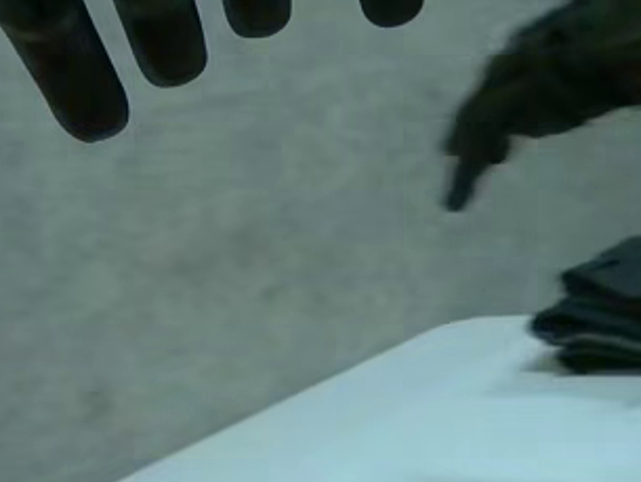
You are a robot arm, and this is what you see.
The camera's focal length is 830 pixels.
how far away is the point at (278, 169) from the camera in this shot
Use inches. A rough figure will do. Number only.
34
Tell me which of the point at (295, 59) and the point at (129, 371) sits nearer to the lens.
point at (129, 371)
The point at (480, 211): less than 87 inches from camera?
yep
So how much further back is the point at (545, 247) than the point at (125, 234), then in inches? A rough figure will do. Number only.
14
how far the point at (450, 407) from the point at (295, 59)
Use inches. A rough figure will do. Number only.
17
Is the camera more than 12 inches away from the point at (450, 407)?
yep
